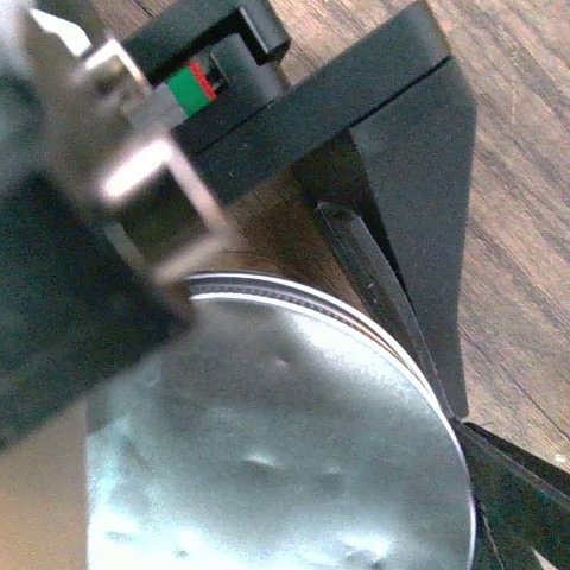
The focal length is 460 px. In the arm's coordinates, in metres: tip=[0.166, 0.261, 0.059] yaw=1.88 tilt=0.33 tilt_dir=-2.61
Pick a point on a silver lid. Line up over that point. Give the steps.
Silver lid: at (283, 439)
Going straight down, the gripper lands at: (223, 452)
Gap right in the picture ≈ 0.011 m
Gap up in the picture ≈ 0.010 m
Picture right, in the arm's axes = (cos(yaw), sin(yaw)) = (cos(1.88), sin(1.88)) = (-0.304, 0.953)
Picture up, in the arm's axes = (-sin(yaw), cos(yaw)) = (-0.953, -0.304)
Move = gap right * picture right + gap up * picture up = 0.011 * (-0.304, 0.953) + 0.010 * (-0.953, -0.304) = (-0.013, 0.007) m
Target = tip + move = (0.166, 0.261) + (-0.013, 0.007) = (0.153, 0.268) m
Length of the move = sqrt((-0.013)^2 + 0.007^2) = 0.015 m
Already lined up (within 0.02 m)? 0.015 < 0.02, so yes
